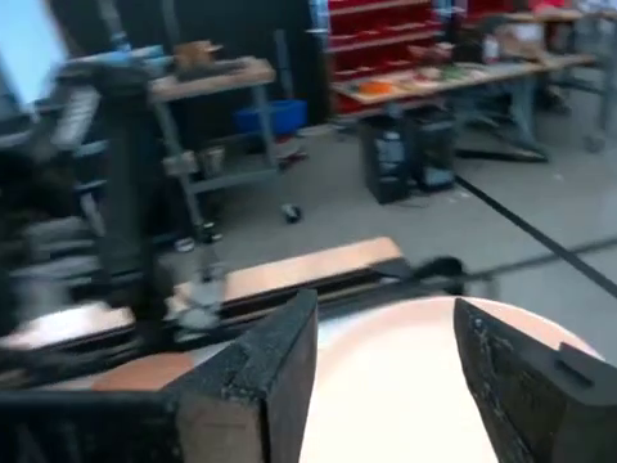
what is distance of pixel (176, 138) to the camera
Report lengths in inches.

About 99.8 in

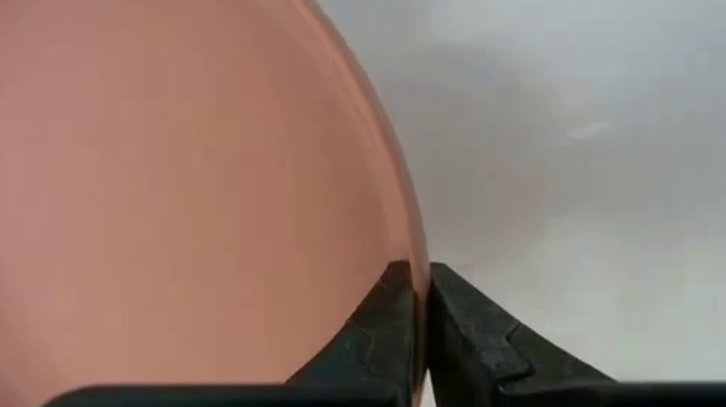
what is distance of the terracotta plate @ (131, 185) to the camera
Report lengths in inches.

About 5.6 in

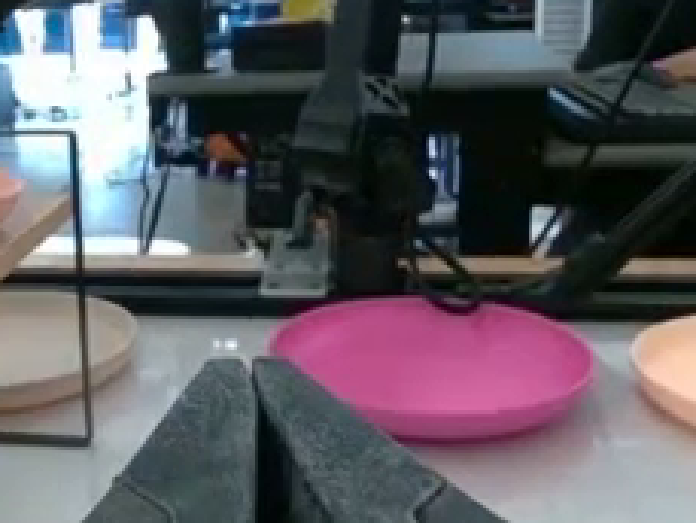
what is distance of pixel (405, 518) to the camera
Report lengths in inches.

About 2.8 in

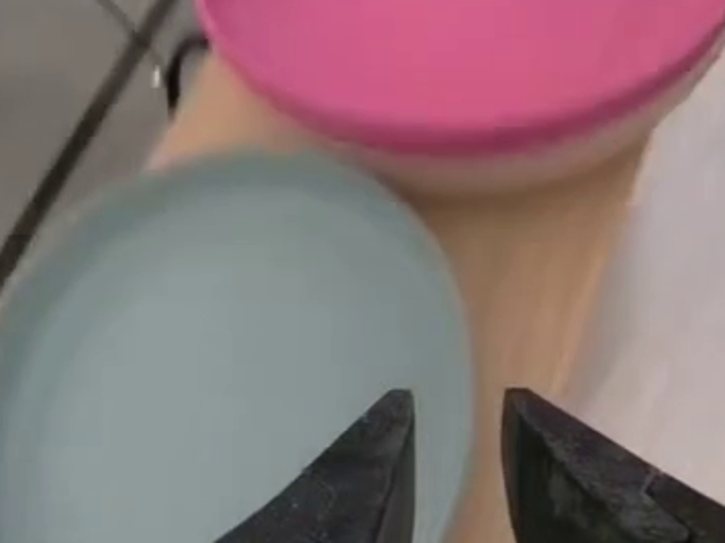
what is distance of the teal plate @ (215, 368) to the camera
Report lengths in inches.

About 9.4 in

